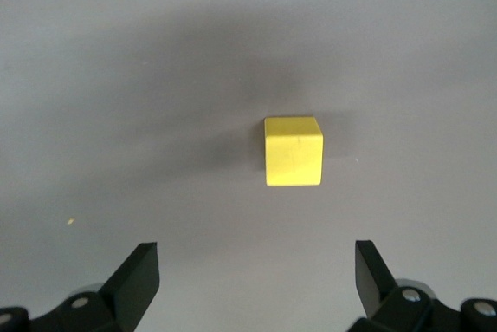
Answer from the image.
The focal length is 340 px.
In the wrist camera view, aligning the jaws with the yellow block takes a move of 2.4 centimeters right and 3.5 centimeters up.
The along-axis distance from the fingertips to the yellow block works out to 12.8 centimeters.
